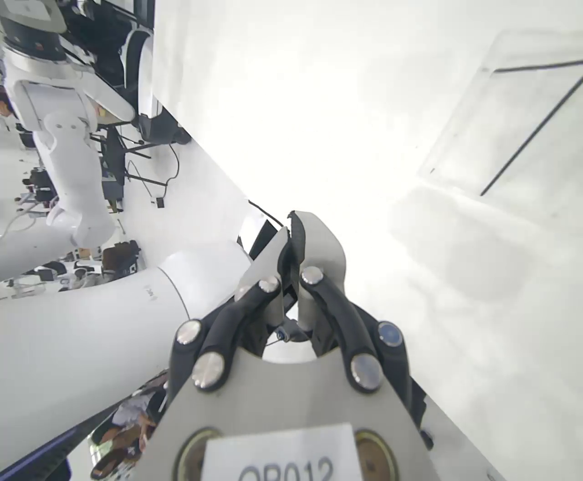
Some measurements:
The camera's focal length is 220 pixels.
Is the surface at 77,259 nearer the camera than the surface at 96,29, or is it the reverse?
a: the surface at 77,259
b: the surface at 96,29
b
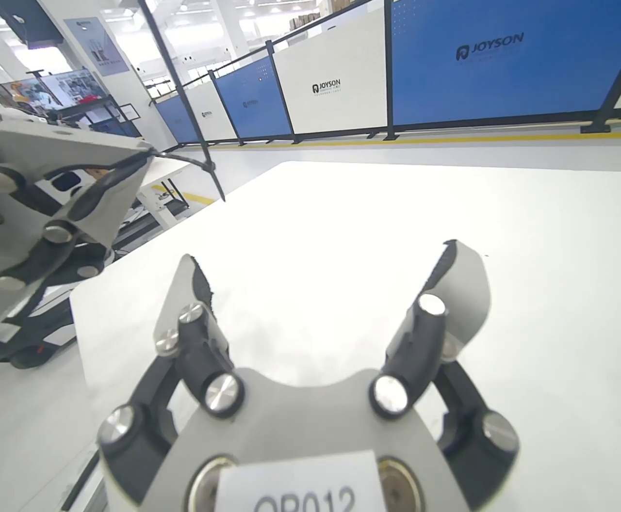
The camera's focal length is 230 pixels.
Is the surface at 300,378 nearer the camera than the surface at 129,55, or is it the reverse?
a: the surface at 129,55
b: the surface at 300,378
b
